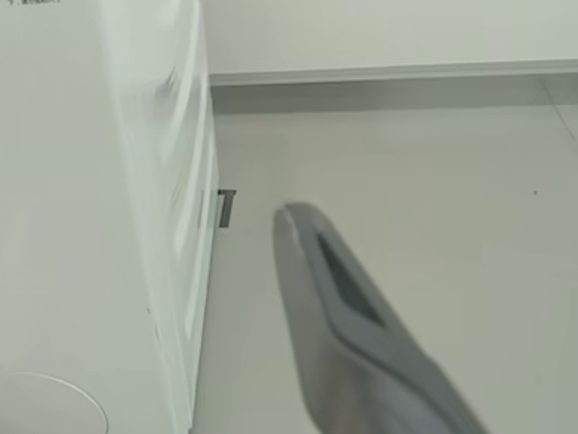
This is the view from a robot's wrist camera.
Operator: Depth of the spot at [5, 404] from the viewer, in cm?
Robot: 46.7 cm
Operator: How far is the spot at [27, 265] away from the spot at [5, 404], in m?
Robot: 0.126 m
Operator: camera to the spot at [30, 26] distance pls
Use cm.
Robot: 32.7 cm
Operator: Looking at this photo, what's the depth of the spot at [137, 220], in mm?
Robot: 386 mm
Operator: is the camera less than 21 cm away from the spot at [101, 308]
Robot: no
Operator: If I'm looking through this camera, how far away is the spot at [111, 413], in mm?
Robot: 468 mm
